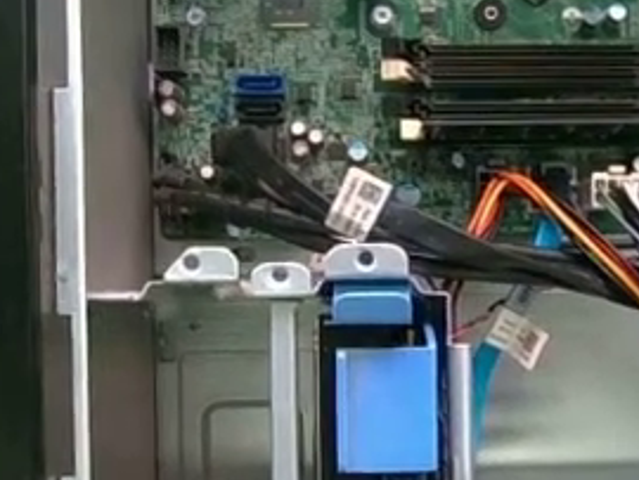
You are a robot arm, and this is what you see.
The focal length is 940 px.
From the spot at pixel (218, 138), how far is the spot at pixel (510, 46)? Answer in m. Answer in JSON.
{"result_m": 0.108}
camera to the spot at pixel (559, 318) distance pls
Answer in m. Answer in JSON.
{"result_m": 0.348}
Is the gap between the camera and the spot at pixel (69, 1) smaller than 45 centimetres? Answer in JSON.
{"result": true}
